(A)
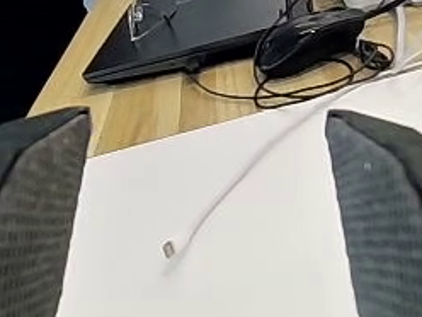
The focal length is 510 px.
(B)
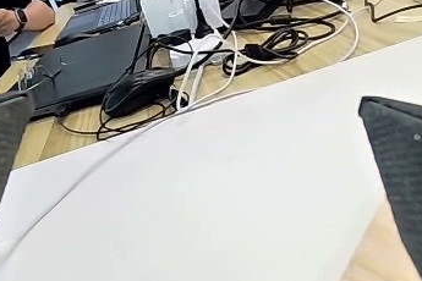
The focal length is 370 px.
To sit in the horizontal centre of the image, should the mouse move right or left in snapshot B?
Right.
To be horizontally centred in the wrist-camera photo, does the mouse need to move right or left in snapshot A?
Left.
